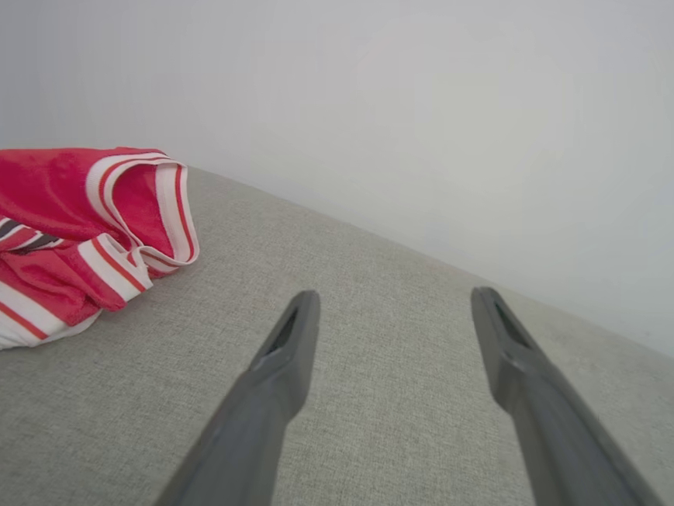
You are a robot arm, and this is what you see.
**Question:** Estimate the camera's range to the point at (352, 22). Use a full sentence.
**Answer:** The photo places the point at (352, 22) at a depth of 503 mm.

**Question:** Is it the case that the point at (548, 121) is closer to the camera than the point at (51, 304)? Yes or no?
**Answer:** no

**Question:** So which is further, the point at (603, 5) or the point at (91, 60)? Use a full sentence.
**Answer:** Between the point at (603, 5) and the point at (91, 60), the one lying at greater depth is the point at (91, 60).

**Question:** Where along the depth axis is the point at (136, 119), counting from the camera? Tell me briefly.
**Answer:** The point at (136, 119) is at a depth of 621 mm.

**Question:** The point at (418, 183) is how far from the camera? Use a full sentence.
**Answer:** The photo places the point at (418, 183) at a depth of 596 mm.

**Question:** How much distance lies between the point at (91, 60) and the point at (418, 183), point to point? Use a full sentence.
**Answer:** Taking depth into account, the point at (91, 60) and the point at (418, 183) are 512 mm apart.

**Question:** Roughly how far is the point at (136, 119) from the point at (51, 304) in the actual scene? Use a full sentence.
**Answer:** Taking depth into account, the point at (136, 119) and the point at (51, 304) are 485 mm apart.

